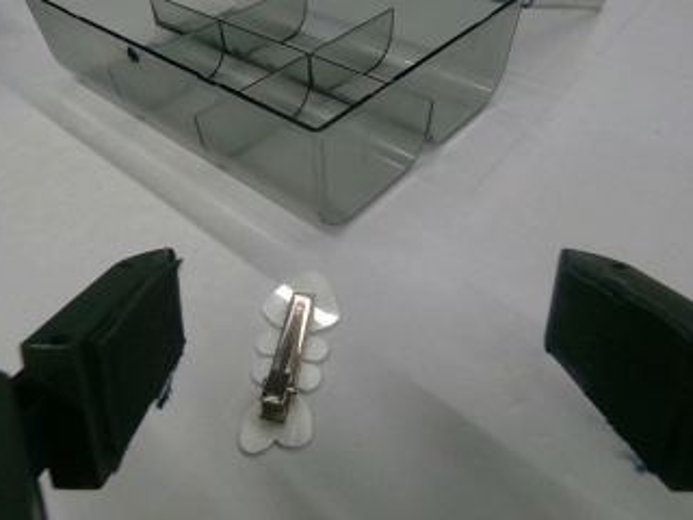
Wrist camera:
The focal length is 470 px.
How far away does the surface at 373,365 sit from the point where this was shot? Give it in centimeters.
about 13.0 cm

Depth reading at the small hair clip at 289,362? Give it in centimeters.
about 12.5 cm

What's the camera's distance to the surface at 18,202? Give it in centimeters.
about 17.6 cm

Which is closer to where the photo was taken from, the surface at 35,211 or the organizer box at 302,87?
the surface at 35,211

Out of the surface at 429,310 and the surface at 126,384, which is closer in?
the surface at 126,384

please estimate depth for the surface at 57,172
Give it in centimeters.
about 18.8 cm

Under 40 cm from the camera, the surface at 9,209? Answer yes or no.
yes

